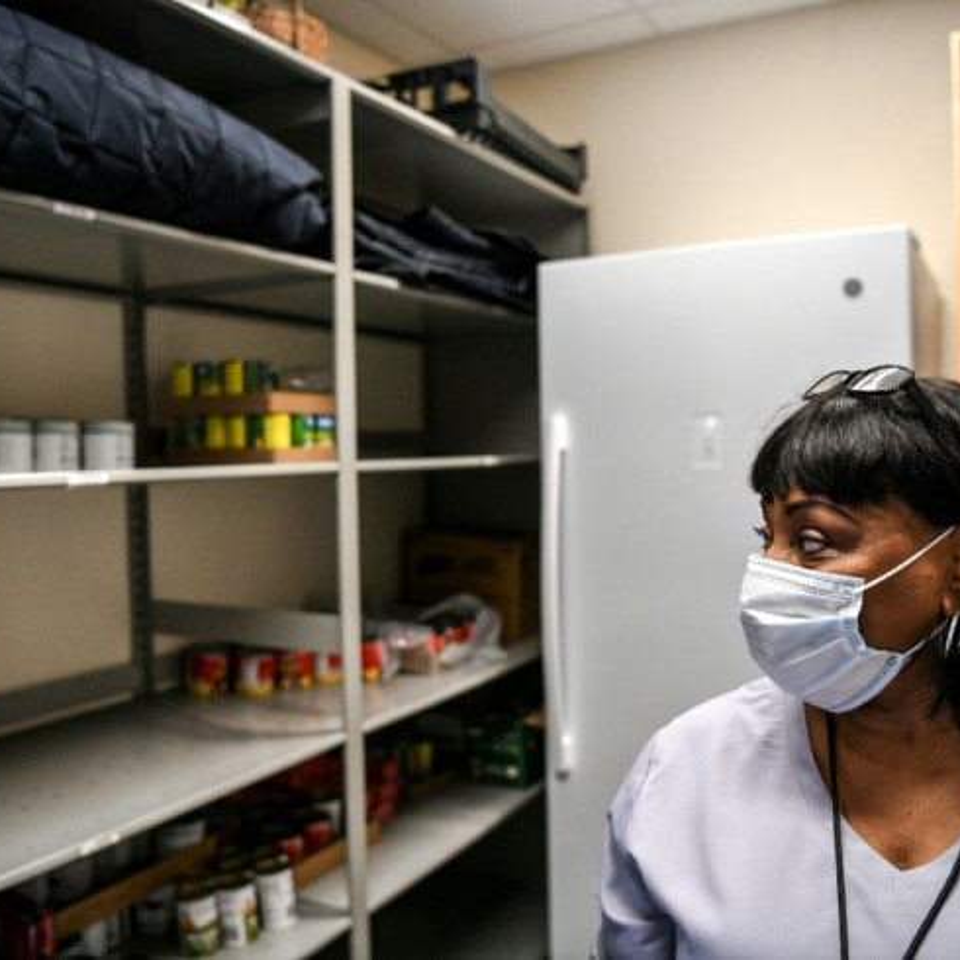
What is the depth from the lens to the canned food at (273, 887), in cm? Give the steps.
Edges: (271, 854), (283, 931)
Real size across the view ≈ 15.8 cm
Size in the image = √((283 − 271)² + (931 − 854)²) = 78 px
Focal length ≈ 940 px
Distance = focal length × real size ÷ size in the image = 940 × 15.8 ÷ 78 = 190.4 cm
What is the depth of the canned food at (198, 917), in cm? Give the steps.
Edges: (194, 878), (201, 957)
Real size across the view ≈ 15.1 cm
Size in the image = √((201 − 194)² + (957 − 878)²) = 79 px
Distance = focal length × real size ÷ size in the image = 940 × 15.1 ÷ 79 = 179.7 cm
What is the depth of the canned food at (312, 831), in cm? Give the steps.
Edges: (304, 810), (318, 850)
Real size across the view ≈ 9.8 cm
Size in the image = √((318 − 304)² + (850 − 810)²) = 42 px
Distance = focal length × real size ÷ size in the image = 940 × 9.8 ÷ 42 = 219.3 cm
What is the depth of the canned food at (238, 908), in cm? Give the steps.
Edges: (234, 869), (241, 947)
Real size across the view ≈ 15.3 cm
Size in the image = √((241 − 234)² + (947 − 869)²) = 78 px
Distance = focal length × real size ÷ size in the image = 940 × 15.3 ÷ 78 = 184.4 cm
